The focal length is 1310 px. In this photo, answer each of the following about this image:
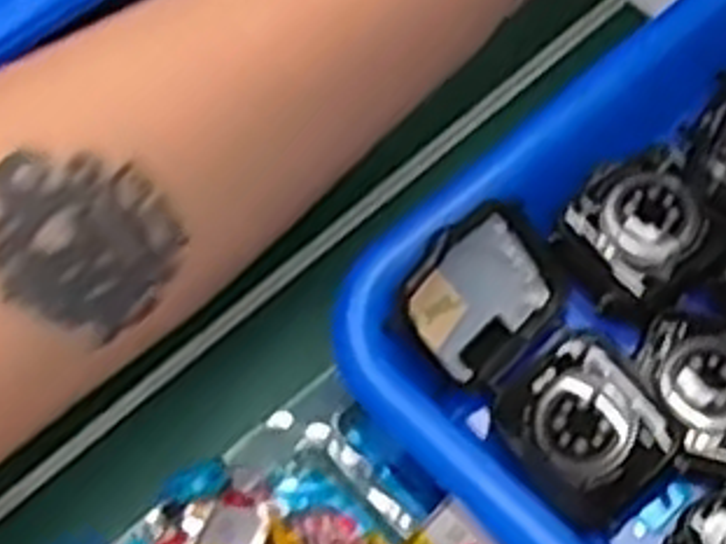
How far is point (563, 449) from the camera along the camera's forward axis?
307mm

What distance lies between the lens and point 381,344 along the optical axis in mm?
315

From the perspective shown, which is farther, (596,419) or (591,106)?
(591,106)

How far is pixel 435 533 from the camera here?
1.014 ft

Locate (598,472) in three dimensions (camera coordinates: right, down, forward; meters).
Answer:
(0.055, 0.047, 0.304)

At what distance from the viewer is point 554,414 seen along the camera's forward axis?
1.017ft

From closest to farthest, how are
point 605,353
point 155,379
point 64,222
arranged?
point 64,222 → point 605,353 → point 155,379

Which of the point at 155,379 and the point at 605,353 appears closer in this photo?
the point at 605,353

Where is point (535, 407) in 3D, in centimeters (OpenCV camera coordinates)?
(4.1, 3.3, 31.3)

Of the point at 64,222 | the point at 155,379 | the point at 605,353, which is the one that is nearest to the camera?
the point at 64,222

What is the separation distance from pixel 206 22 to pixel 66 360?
3.22 inches

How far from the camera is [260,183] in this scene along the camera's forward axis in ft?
1.009

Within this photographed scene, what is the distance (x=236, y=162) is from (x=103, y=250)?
0.036 metres

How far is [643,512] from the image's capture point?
319 mm

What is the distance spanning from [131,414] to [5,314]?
80 mm

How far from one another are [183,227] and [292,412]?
0.062 meters

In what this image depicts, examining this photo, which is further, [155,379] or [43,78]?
[155,379]

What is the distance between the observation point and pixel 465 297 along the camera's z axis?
0.329 metres

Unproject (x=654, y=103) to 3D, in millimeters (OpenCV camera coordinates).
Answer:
(78, -45, 345)

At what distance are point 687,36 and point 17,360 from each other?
0.620 ft

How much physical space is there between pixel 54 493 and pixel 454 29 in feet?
0.513

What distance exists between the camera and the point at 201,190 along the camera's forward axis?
0.299 m

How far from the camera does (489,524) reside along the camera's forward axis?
0.306m
